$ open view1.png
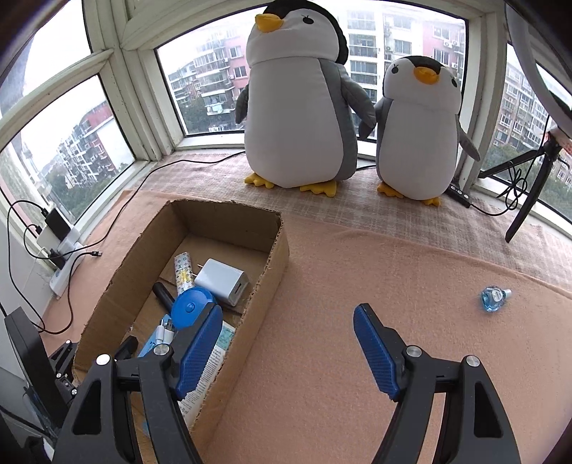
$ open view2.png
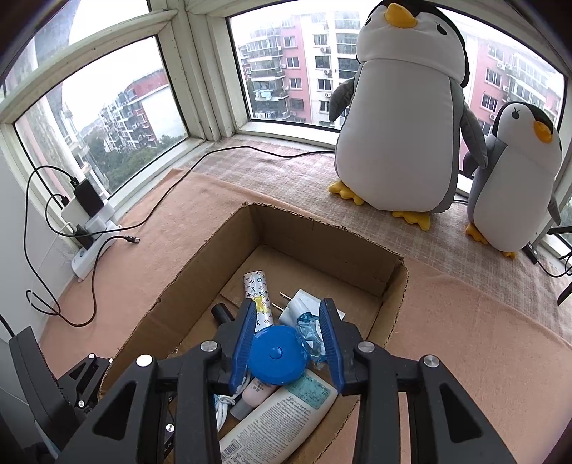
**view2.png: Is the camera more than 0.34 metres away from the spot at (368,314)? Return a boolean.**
False

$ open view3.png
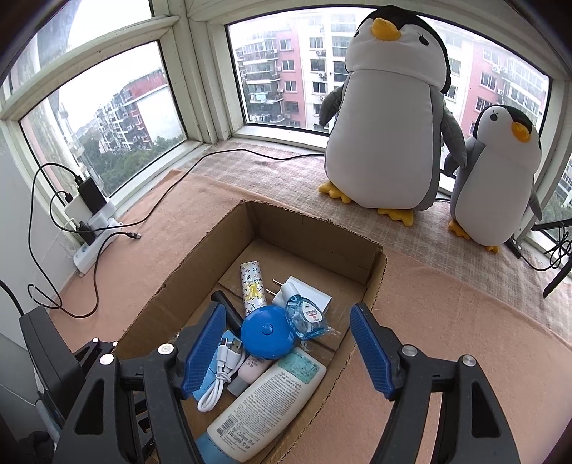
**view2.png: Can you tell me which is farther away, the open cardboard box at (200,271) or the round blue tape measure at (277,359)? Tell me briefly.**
The open cardboard box, I'd say.

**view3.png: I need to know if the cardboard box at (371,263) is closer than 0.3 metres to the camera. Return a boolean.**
True

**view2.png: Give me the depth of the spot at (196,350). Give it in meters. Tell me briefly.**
Looks like 0.072 metres.

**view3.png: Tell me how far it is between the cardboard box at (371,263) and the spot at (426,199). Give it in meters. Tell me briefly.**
Around 0.150 metres, point to point.

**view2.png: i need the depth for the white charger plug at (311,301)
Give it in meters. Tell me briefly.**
I'd say 0.181 metres.

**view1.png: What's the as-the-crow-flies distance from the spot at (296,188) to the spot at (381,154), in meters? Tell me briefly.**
Estimated: 0.140 metres.

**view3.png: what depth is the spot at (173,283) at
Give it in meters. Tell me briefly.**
The spot at (173,283) sits about 0.193 metres away.

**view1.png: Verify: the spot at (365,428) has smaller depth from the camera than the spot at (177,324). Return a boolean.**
True

